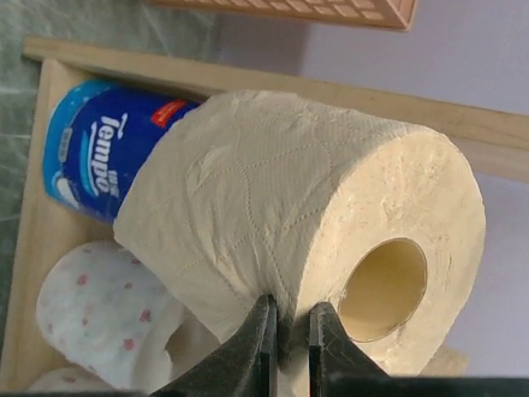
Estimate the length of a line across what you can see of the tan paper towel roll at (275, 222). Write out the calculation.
Actual span ≈ 13.8 cm
Edge pixels: (132, 187), (475, 272)
Span in pixels = √((475 − 132)² + (272 − 187)²) = 353 px
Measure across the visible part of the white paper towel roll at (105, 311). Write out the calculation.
Actual span ≈ 13.0 cm
Edge pixels: (54, 266), (171, 370)
Span in pixels = √((171 − 54)² + (370 − 266)²) = 157 px
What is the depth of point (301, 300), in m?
0.130
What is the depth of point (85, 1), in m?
0.410
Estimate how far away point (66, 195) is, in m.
0.345
